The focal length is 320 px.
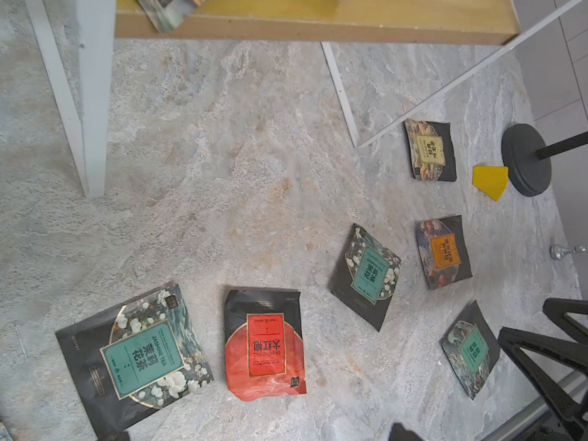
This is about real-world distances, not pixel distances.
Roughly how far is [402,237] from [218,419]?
274 millimetres

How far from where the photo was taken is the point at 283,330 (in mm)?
277

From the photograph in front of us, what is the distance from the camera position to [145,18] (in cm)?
11.2

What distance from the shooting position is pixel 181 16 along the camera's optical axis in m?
0.116

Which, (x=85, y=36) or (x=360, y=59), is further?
(x=360, y=59)

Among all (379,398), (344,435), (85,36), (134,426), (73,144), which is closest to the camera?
(85,36)

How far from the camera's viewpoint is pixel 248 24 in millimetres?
135

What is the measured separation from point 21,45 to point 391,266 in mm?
374

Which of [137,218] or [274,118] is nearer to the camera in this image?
[137,218]

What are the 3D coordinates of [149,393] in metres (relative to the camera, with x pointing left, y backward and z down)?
(0.106, -0.213, 0.119)

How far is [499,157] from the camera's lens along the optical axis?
54.2 centimetres

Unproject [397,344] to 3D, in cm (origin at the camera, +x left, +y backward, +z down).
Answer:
(-11.2, -35.1, 12.8)

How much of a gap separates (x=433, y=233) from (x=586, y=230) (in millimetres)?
407

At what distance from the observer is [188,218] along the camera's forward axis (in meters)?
0.263

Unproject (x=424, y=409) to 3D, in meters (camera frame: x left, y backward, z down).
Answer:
(-0.143, -0.349, 0.196)

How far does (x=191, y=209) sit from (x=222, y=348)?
11.2 cm

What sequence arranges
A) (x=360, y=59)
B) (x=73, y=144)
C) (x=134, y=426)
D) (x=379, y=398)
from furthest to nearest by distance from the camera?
(x=360, y=59) > (x=379, y=398) > (x=73, y=144) > (x=134, y=426)

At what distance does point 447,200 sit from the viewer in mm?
453

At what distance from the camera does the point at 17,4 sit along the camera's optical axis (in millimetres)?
236

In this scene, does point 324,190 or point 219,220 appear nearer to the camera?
point 219,220

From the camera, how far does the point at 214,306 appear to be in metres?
0.257

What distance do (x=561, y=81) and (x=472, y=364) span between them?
0.525 metres

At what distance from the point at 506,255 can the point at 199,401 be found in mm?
471
